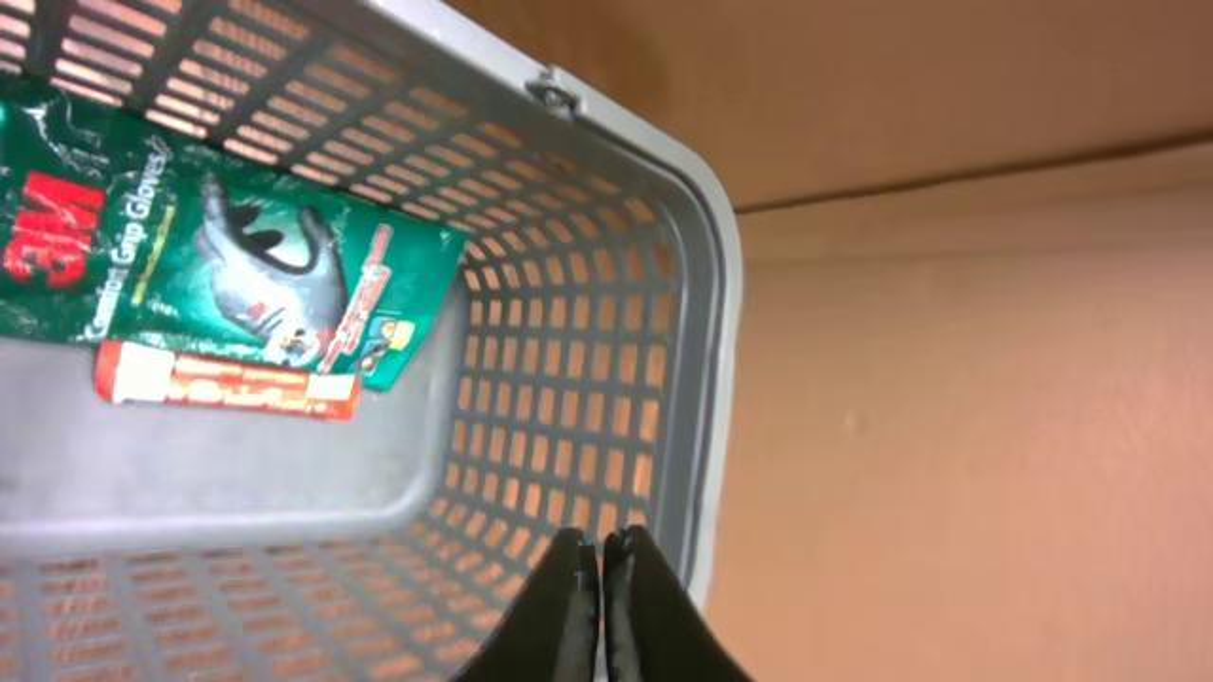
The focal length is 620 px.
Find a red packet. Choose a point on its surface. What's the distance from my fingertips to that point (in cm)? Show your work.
Where the fingertips would meet: at (601, 560), depth ≈ 9.5 cm
Red packet: at (148, 376), depth ≈ 35.7 cm
Forward = object depth − fingertip depth = 35.7 − 9.5 = 26.2 cm
Right of the fingertips ≈ -26.8 cm
Down from the fingertips ≈ -1.4 cm
Distance = √(forward² + right² + down²) = √(26.2² + (-26.8)² + (-1.4)²) = 37.5 cm
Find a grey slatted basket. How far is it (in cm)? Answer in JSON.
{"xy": [237, 546], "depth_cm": 39.2}
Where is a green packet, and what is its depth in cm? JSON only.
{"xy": [186, 252], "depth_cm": 35.4}
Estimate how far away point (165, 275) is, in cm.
35.0
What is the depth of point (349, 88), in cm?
26.7
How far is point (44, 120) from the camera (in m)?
0.304
